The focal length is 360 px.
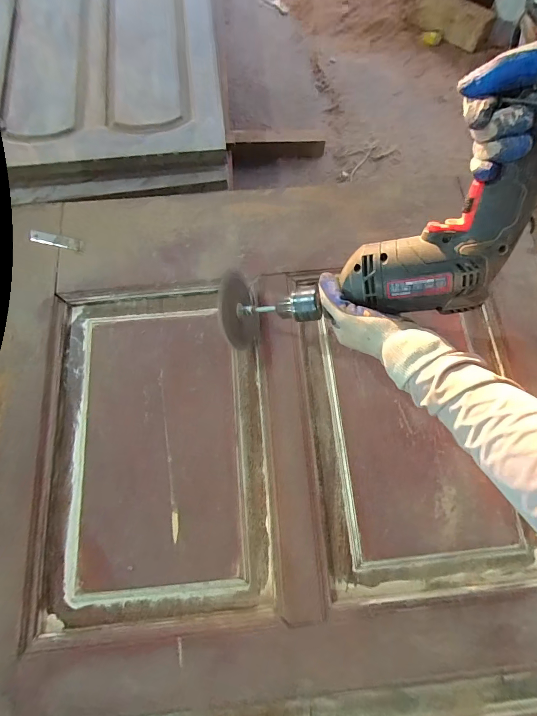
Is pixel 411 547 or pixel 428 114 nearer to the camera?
pixel 411 547

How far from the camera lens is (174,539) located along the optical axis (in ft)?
1.442

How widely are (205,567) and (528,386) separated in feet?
1.610

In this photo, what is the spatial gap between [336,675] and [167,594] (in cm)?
21.6

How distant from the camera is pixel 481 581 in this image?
443 mm

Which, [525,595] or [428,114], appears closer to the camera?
[525,595]

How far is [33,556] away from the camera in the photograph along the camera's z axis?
42.7 cm

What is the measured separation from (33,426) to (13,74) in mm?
1407

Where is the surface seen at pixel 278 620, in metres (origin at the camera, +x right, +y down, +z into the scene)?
(0.011, 0.310, 0.421)

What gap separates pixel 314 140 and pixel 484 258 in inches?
56.53

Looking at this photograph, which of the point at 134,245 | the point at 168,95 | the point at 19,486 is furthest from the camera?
the point at 168,95

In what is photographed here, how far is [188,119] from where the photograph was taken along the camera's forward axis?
1162 mm

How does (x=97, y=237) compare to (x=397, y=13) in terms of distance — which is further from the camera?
(x=397, y=13)

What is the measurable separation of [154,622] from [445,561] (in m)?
0.363

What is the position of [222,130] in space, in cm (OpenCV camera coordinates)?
(-15.5, -76.3, 119.7)

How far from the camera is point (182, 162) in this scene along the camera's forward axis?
118.5 centimetres

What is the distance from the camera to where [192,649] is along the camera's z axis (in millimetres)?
406

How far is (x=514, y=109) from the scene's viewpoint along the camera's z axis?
274 mm

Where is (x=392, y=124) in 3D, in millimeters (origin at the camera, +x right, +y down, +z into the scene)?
(570, -1070, 1631)

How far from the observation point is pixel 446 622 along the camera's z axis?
0.421m

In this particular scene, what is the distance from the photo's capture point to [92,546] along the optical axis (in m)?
0.441

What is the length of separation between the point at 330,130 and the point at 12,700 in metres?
1.938

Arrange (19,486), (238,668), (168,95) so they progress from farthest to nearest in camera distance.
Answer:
(168,95)
(19,486)
(238,668)
